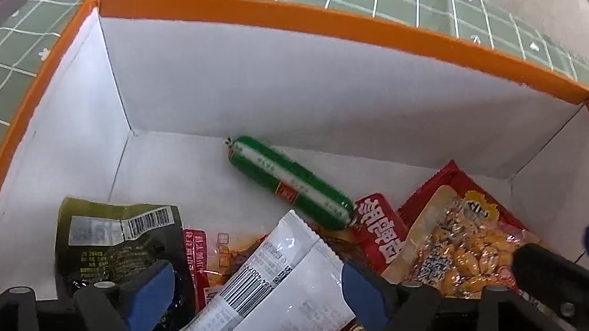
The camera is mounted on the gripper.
Q1. With fingers that open to 1cm, is the green sausage stick at column 262, row 163 too wide for the gripper to close around it?
[A] Yes
[B] No
A1. A

Q2. With the white packet at column 321, row 312 as the reference, is the green sausage stick at column 262, row 163 down or up on screen?
[A] down
[B] up
A2. B

